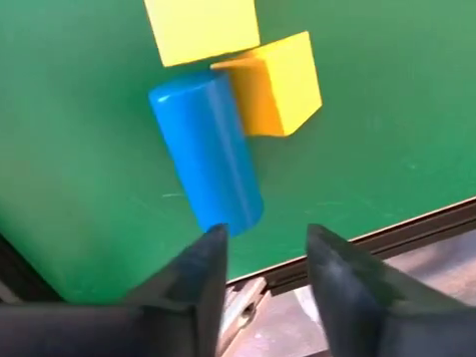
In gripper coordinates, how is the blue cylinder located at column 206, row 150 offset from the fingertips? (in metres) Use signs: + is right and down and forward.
[-0.022, -0.026, +0.018]
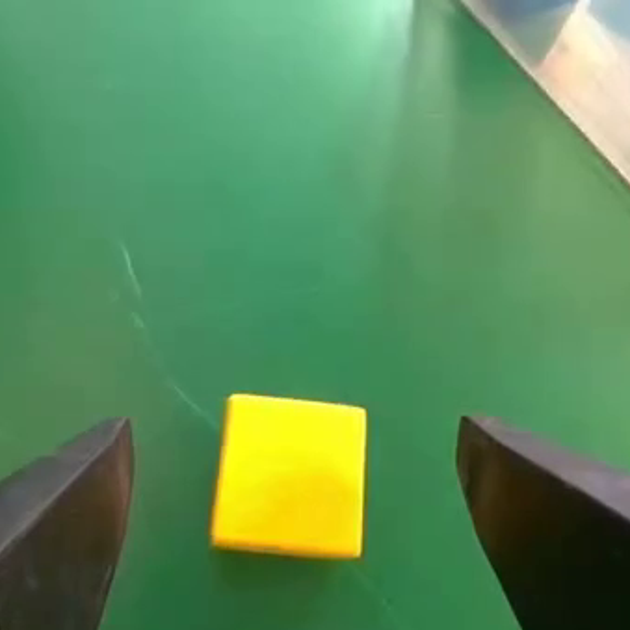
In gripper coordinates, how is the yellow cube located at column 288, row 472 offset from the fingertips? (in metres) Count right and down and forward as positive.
[-0.002, +0.015, +0.013]
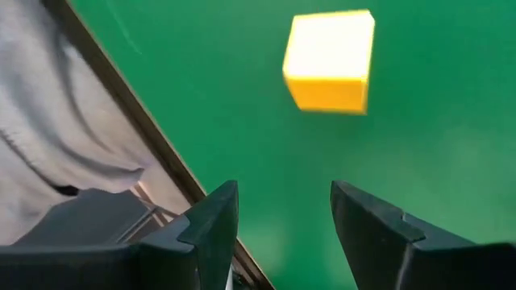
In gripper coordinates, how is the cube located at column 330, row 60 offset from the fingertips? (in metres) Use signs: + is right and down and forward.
[+0.017, -0.051, +0.018]
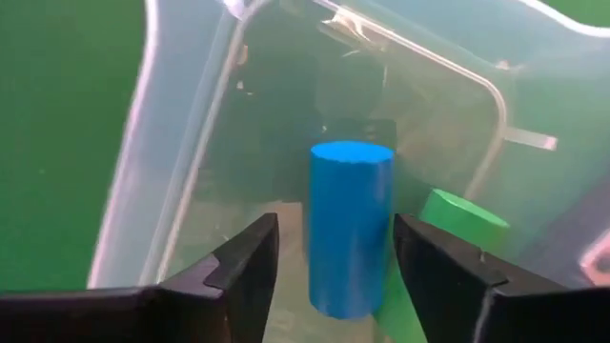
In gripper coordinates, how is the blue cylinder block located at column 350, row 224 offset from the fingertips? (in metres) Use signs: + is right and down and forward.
[+0.003, +0.000, +0.001]
